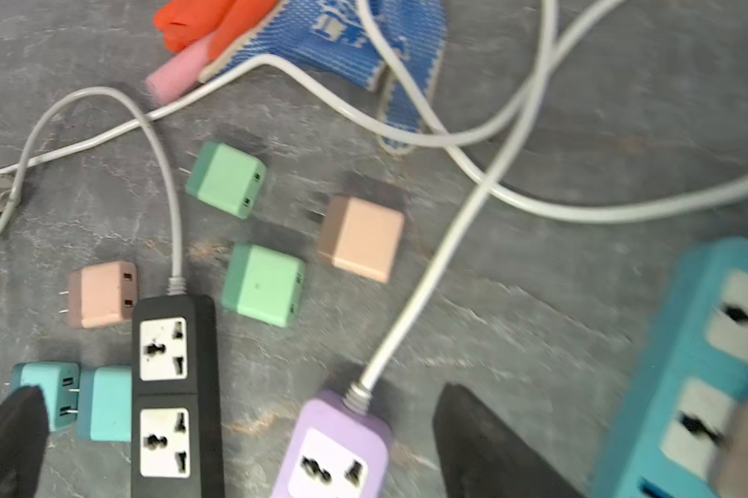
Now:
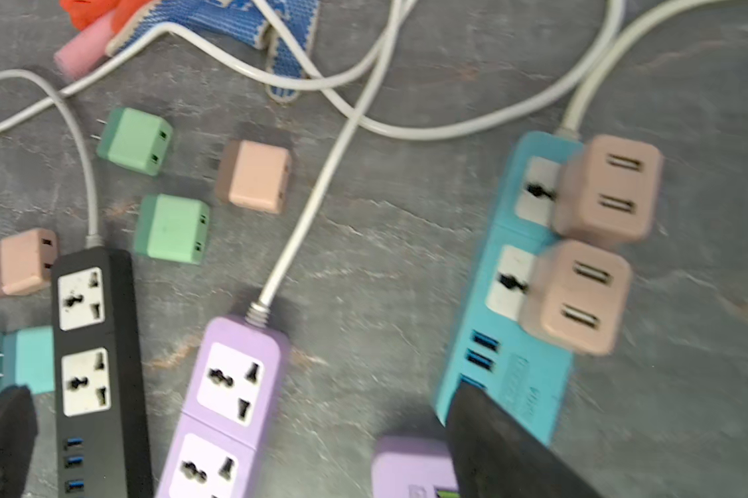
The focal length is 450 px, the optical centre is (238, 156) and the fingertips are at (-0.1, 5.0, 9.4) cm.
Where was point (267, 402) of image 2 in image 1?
out of view
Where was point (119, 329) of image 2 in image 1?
[202, 389]
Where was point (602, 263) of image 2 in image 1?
out of view
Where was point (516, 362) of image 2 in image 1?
out of view
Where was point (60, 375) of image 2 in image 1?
[138, 428]
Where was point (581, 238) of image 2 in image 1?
out of view
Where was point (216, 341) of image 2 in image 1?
[312, 427]
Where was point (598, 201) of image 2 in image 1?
out of view
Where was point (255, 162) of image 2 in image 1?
[365, 224]
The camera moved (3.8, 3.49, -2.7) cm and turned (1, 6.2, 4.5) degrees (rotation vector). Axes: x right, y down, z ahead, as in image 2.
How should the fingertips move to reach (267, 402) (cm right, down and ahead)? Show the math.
In image 1: out of view, so can't triangulate
Depth ≈ 25.6 cm
Right of the camera ≈ 1.7 cm
Down from the camera ≈ 13.2 cm
From the fingertips = (right, down, depth) - fingertips = (1.7, 13.2, 25.6) - (-0.1, 5.0, 9.4) = (1.8, 8.2, 16.2) cm
Between the fingers? no
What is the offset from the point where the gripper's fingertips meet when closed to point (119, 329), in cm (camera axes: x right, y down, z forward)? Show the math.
In image 1: (202, 389)
Lens distortion: small
With the camera's turn undone = (202, 389) rotated by (-1, -6.2, -4.5) degrees = (171, 406)
Disparity in y = 406 - 329 = 77 px
Pixels from centre = 406 - 156 = 250 px
Depth = (focal length · move down - pixels from centre · move ahead) / disparity = (450 · 3.49 - 250 · (-2.7)) / 77 = (1570.5 - (-675)) / 77 = 2245.5 / 77 = 29.2 cm
Right of the camera ≈ -7.7 cm
Down from the camera ≈ 10.5 cm
From the fingertips = (right, down, depth) - fingertips = (-7.7, 10.5, 29.2) - (-0.1, 5.0, 9.4) = (-7.6, 5.5, 19.8) cm
Between the fingers? no
